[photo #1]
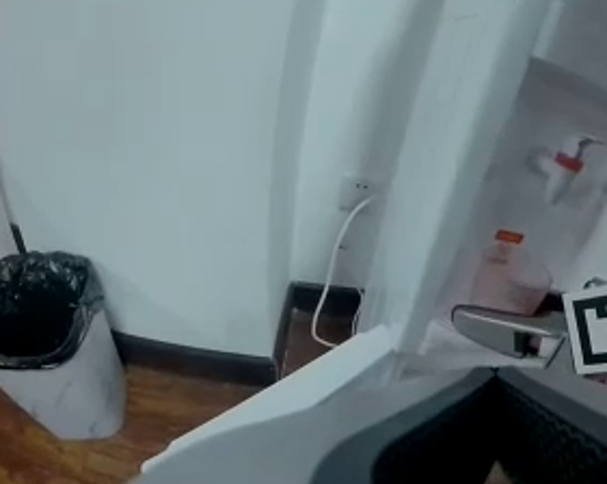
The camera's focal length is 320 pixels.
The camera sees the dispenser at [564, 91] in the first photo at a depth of eighteen centimetres.
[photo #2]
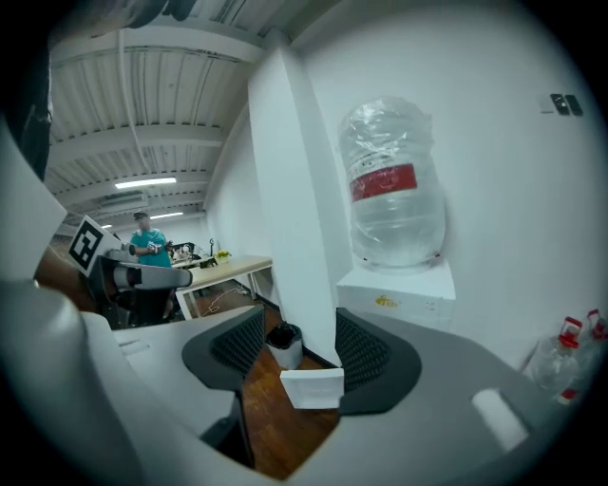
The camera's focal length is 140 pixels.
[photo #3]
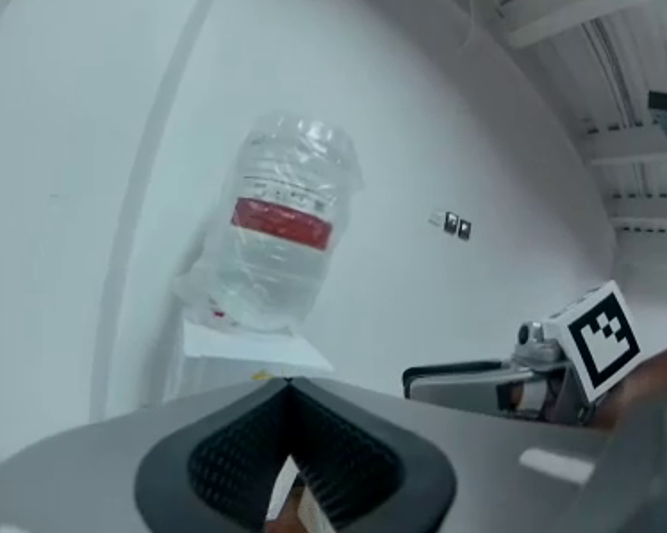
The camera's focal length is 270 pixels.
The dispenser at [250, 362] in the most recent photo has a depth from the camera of forty-four centimetres.
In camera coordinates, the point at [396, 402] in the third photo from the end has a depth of eight centimetres.
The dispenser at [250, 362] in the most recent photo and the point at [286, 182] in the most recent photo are thirty-four centimetres apart.
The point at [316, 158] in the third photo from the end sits sixty-eight centimetres from the camera.
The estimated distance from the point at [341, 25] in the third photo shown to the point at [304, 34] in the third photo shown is twenty-two centimetres.
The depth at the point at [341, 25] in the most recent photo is ninety-four centimetres.
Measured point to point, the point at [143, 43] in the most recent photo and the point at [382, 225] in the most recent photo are one hundred three centimetres apart.
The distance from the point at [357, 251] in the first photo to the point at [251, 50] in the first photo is fifty-two centimetres.
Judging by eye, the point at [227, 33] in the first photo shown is thirty-six centimetres from the camera.
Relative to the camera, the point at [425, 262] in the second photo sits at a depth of thirty-one centimetres.
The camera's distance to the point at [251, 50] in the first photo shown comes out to thirty-six centimetres.
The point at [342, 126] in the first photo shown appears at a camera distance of sixty-three centimetres.
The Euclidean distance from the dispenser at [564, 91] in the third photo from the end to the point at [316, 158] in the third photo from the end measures fifty-three centimetres.
